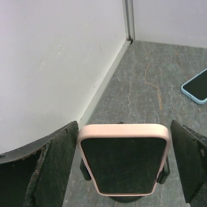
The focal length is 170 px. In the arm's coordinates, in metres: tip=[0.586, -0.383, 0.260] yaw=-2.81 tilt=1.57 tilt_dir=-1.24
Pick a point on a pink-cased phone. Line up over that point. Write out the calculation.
Pink-cased phone: pixel (123, 160)
Going straight down, the gripper lands at: (144, 189)
Gap right in the picture ≈ -0.005 m
Gap up in the picture ≈ -0.024 m, ignoring height (the point only appears above the landing spot because of the viewpoint)
Picture right, in the arm's axes = (cos(yaw), sin(yaw)) = (cos(-2.81), sin(-2.81)) = (-0.946, -0.326)
Picture up, in the arm's axes = (-sin(yaw), cos(yaw)) = (0.326, -0.946)
Move = gap right × picture right + gap up × picture up = -0.005 × (-0.946, -0.326) + (-0.024) × (0.326, -0.946) = (-0.003, 0.024) m
Goal = tip + move = (0.586, -0.383) + (-0.003, 0.024) = (0.583, -0.359) m
Length of the move = √((-0.003)² + 0.024²) = 0.024 m
Already lined up (within 0.02 m)? 0.024 ≥ 0.02, so no
